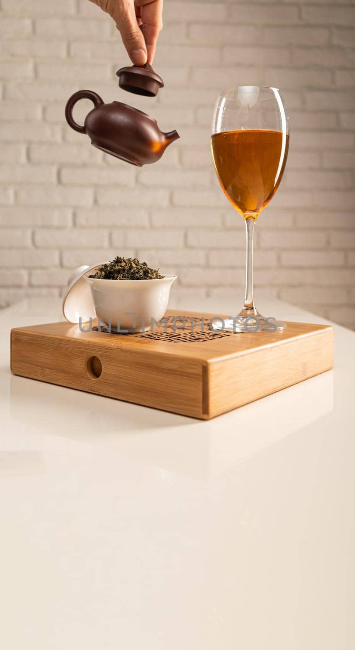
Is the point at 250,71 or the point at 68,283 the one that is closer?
the point at 68,283

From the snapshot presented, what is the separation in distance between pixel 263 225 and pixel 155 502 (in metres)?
2.07

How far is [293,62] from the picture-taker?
230cm

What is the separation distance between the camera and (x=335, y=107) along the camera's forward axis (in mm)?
2341

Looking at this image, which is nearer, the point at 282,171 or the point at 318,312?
the point at 282,171

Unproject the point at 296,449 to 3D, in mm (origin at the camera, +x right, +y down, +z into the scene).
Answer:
(102, 107, 489)

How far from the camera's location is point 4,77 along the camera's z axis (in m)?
2.23

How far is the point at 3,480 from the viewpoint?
0.42 metres

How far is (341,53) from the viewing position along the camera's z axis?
2319 mm

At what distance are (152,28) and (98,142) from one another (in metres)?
0.45

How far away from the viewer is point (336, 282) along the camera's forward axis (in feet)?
7.97

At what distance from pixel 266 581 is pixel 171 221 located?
6.90ft

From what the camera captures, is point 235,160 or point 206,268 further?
point 206,268

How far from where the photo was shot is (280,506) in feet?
1.26

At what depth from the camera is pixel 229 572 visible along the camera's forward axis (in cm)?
32

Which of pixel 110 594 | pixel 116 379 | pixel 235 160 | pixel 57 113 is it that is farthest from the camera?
pixel 57 113

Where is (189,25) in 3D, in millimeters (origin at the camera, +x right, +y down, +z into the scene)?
(47, -1185, 2247)

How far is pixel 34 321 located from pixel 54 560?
1.05 meters

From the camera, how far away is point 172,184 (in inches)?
91.1

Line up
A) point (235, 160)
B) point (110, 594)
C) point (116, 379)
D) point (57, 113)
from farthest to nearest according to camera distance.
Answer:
point (57, 113)
point (235, 160)
point (116, 379)
point (110, 594)

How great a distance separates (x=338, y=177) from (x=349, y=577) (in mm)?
2271

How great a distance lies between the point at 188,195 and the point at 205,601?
2.14 metres

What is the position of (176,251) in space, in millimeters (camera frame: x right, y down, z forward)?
(-4, -305, 2348)
